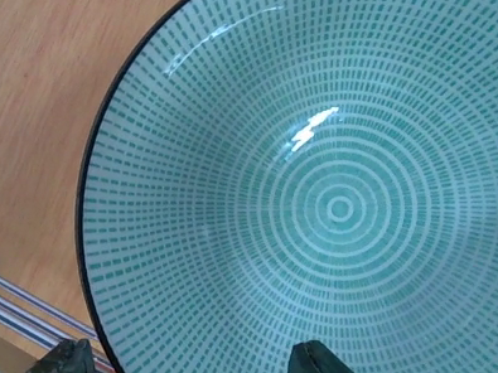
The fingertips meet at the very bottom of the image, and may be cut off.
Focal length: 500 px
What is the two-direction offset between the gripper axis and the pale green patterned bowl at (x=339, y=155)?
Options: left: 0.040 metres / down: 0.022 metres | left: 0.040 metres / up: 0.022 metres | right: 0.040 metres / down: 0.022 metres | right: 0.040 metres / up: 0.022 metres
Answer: right: 0.040 metres / up: 0.022 metres
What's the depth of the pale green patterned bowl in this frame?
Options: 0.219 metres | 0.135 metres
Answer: 0.135 metres
